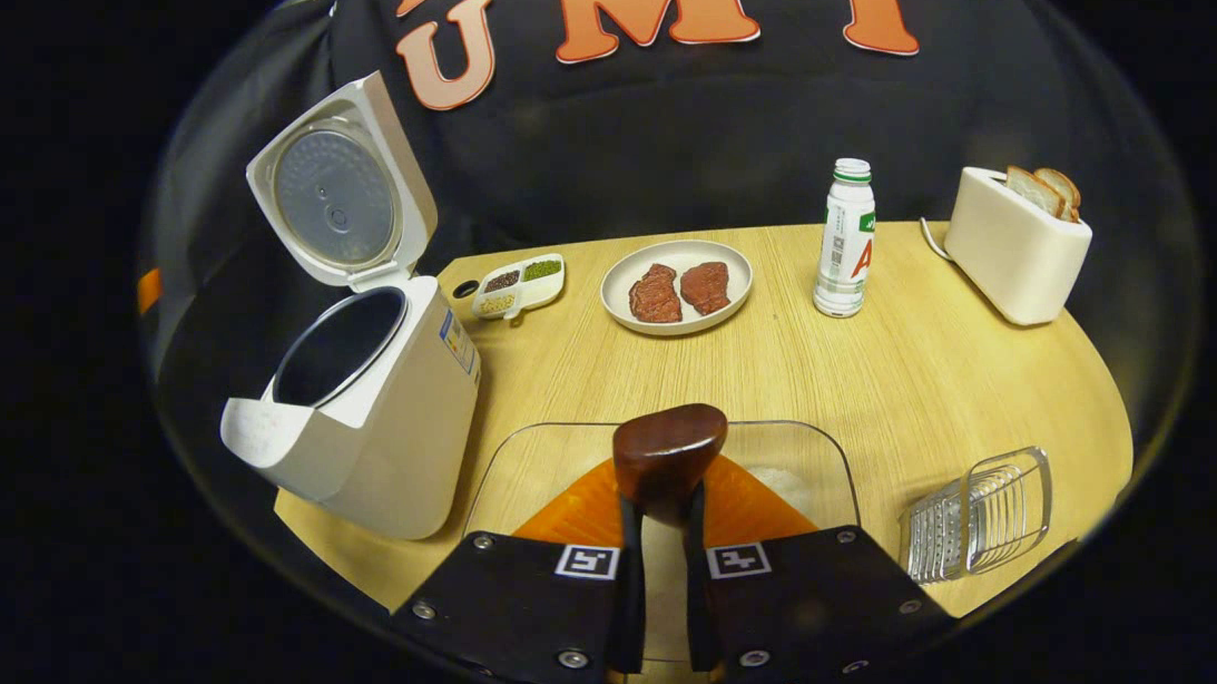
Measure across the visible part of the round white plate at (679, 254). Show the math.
True size ≈ 20.5 cm
Edges: (601, 300), (752, 275)
Apparent size = √((752 − 601)² + (300 − 275)²) = 153 px
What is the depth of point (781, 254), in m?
0.53
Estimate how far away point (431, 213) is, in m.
0.29
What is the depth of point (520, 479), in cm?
26.6
